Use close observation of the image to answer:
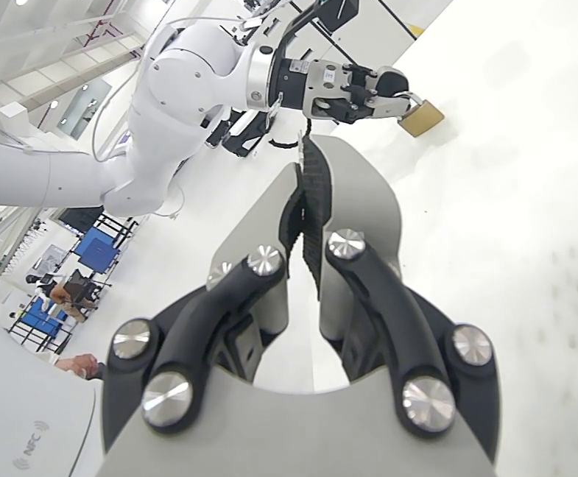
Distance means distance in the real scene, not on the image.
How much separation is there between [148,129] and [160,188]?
121mm

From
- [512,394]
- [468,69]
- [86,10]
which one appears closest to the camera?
[512,394]

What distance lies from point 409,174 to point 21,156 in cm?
50.7

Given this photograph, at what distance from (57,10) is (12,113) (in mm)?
1814

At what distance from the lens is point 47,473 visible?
0.317 m

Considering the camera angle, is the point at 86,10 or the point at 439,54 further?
the point at 86,10

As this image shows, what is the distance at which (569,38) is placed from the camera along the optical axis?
29.0cm

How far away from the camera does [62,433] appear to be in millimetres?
342

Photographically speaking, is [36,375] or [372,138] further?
[372,138]

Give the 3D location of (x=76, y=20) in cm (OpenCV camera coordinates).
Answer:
(-355.5, -355.3, 502.9)

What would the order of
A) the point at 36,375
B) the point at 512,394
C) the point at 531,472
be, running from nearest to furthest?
1. the point at 531,472
2. the point at 512,394
3. the point at 36,375

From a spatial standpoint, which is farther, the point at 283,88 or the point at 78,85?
the point at 78,85

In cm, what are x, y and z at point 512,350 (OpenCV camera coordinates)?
(13.7, 6.8, 22.6)

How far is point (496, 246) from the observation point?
0.266 m

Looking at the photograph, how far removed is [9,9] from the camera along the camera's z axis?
3.724 metres

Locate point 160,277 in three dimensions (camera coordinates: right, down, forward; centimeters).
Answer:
(-136.8, 41.2, 386.9)

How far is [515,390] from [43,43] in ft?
21.822

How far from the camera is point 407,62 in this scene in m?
0.547

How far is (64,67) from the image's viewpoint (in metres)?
5.050

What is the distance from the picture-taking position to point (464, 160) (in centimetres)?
33.7

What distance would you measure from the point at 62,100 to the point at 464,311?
678.4 centimetres

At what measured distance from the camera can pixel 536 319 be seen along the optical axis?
22.1 cm

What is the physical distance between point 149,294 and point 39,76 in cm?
399.4
